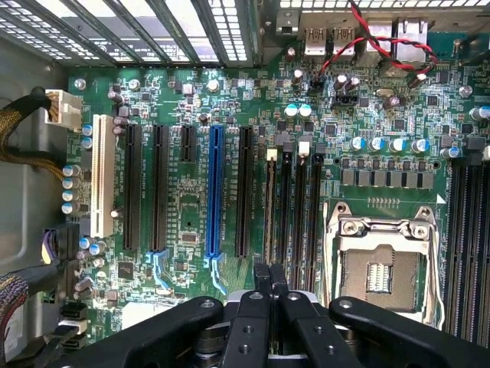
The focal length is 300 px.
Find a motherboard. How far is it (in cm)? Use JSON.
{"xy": [217, 172], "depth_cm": 20.6}
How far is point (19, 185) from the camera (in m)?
0.20
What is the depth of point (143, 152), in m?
0.22
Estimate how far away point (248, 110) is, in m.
0.21
